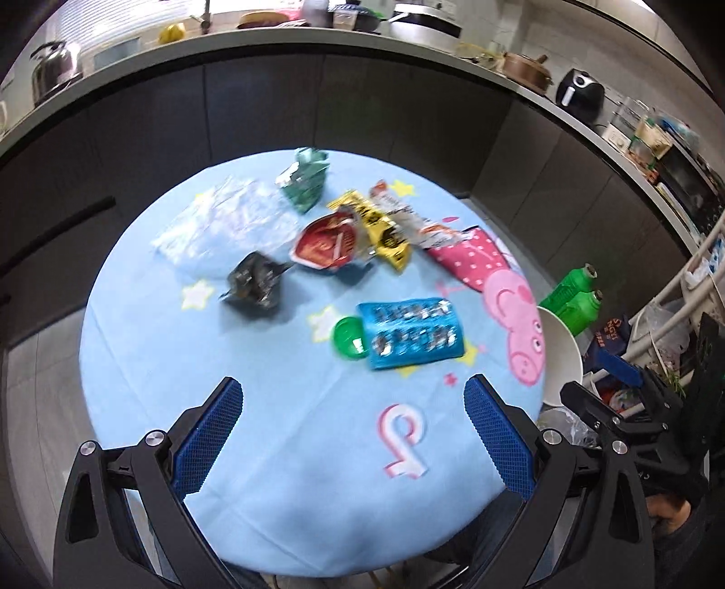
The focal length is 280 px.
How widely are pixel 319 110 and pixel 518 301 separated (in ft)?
2.601

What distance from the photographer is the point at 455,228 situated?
36.6 cm

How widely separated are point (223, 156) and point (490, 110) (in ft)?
3.922

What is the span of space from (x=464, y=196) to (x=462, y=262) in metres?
1.411

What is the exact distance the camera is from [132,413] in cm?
16.7

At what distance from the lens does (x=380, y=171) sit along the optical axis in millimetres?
425

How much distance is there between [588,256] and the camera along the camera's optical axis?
3.146 feet

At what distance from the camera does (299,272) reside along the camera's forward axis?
281mm

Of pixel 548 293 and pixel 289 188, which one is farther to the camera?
pixel 548 293

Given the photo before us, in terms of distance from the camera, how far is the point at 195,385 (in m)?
0.198

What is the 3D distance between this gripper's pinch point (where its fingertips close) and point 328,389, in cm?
9.7

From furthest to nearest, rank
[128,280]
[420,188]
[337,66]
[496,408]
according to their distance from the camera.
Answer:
1. [337,66]
2. [420,188]
3. [128,280]
4. [496,408]

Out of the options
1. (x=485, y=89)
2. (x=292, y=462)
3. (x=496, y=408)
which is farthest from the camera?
(x=485, y=89)

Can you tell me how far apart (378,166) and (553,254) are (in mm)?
1211

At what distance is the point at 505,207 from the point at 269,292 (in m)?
1.515

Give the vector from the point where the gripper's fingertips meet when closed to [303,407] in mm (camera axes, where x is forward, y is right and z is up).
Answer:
(76, -41, -47)

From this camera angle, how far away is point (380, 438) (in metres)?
0.201

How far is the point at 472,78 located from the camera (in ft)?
2.594

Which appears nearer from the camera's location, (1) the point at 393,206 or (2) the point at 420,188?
(1) the point at 393,206

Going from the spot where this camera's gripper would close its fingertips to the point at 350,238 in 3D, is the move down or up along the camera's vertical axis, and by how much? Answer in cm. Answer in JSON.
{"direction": "up", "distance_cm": 10.2}

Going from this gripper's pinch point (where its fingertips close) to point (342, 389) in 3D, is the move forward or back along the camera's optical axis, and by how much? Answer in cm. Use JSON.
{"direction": "forward", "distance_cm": 9.0}

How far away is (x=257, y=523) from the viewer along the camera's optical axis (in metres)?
0.146

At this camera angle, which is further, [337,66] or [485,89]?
[485,89]

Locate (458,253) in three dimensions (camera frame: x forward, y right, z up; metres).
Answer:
(0.337, 0.132, 0.065)

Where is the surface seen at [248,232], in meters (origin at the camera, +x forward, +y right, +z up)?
(0.257, -0.107, 0.072)

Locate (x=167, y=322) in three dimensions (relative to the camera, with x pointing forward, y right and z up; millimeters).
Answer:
(223, -181, -17)

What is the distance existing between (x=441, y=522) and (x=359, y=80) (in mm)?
1021
